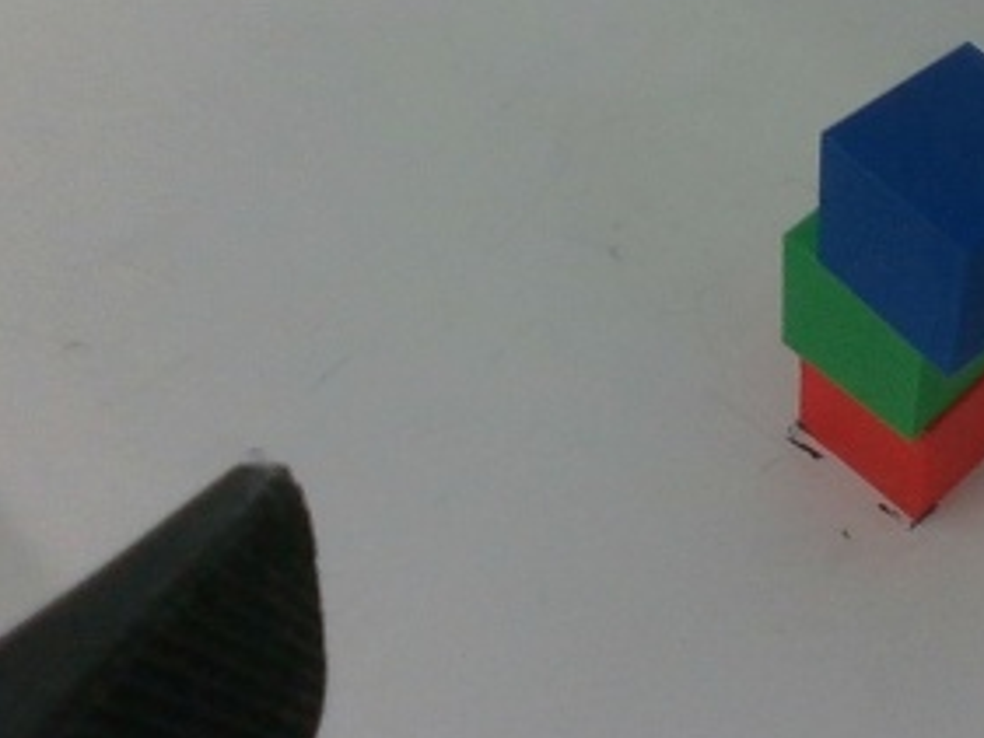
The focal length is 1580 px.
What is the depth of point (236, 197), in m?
0.56
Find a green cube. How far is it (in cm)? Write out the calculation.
Position in the image: (838, 330)
Edge pixels: (787, 283), (968, 388)
Apparent size = sqrt((968 - 787)**2 + (388 - 283)**2) = 209 px
Actual size ~ 5.8 cm
Depth = focal length * actual size / apparent size = 1580 * 5.8 / 209 = 43.8 cm
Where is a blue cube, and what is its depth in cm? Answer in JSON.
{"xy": [964, 169], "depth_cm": 37.9}
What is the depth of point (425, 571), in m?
0.47
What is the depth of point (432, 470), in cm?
48.8
